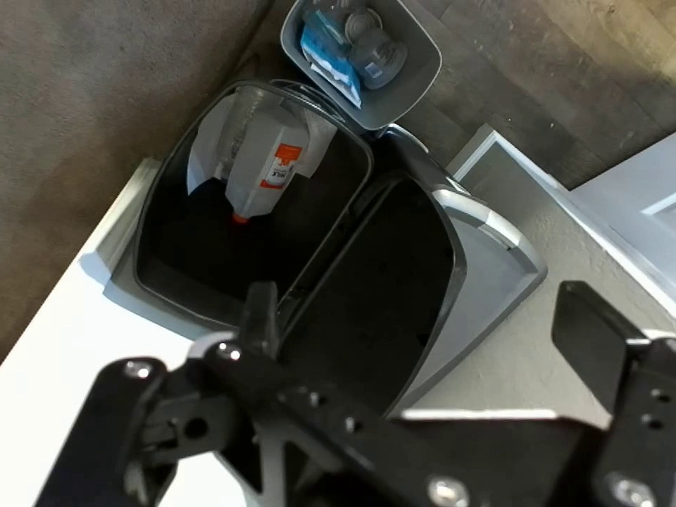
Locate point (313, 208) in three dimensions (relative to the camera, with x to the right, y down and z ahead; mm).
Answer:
(-43, -79, 907)

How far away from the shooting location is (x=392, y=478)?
0.236 ft

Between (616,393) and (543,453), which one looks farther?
(616,393)

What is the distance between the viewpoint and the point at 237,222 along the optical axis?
1118 millimetres

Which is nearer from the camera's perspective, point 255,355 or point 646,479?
point 646,479

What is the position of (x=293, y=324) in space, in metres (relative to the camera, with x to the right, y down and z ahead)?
(-0.075, 0.118, 0.860)

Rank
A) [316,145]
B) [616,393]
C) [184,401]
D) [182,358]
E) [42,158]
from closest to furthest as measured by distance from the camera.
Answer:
[184,401], [616,393], [182,358], [316,145], [42,158]

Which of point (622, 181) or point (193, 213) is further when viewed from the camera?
point (622, 181)

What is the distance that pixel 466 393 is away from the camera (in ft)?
2.94

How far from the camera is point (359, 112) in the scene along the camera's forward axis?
1038mm

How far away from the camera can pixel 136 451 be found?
0.09m

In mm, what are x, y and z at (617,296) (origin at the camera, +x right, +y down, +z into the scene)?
(402, 62, 756)

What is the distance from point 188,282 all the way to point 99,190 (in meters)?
0.56

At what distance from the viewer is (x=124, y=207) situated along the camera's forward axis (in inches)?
39.37

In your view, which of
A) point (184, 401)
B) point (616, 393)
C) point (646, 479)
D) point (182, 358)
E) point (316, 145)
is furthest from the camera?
point (316, 145)

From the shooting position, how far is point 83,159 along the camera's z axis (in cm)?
124.2

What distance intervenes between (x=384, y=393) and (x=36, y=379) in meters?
0.45

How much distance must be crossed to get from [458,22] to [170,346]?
934mm

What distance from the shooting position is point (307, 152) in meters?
1.06

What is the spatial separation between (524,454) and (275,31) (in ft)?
3.92

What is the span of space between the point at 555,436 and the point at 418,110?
1257mm

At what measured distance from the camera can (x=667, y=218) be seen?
3.851 ft

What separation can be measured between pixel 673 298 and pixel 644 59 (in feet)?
2.57
